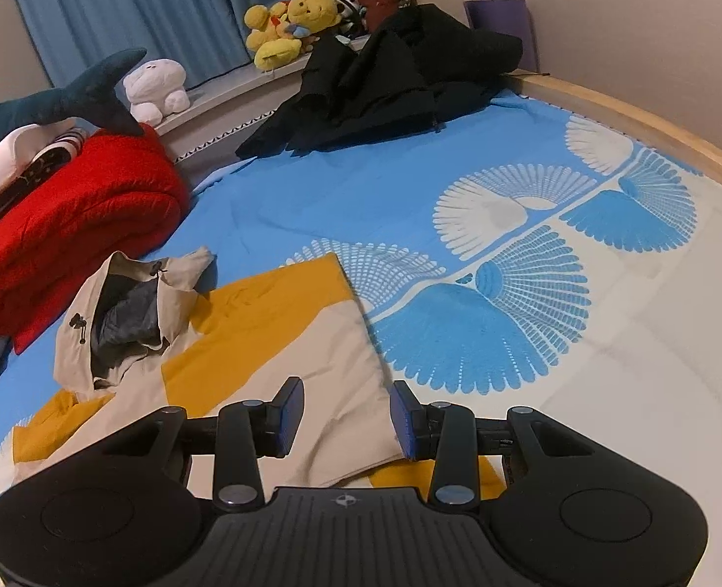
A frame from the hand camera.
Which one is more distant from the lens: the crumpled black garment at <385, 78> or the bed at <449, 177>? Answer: the crumpled black garment
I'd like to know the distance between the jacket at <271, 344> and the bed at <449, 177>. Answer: 38.3 centimeters
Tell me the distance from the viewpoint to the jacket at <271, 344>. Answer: 37.3 centimeters
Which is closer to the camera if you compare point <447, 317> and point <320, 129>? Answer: point <447, 317>
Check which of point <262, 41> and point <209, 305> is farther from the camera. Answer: point <262, 41>
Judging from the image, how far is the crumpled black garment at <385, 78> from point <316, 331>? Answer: 62.2 centimeters
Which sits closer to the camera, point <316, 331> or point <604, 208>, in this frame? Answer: point <316, 331>
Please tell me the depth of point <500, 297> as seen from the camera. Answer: 37.7 centimeters
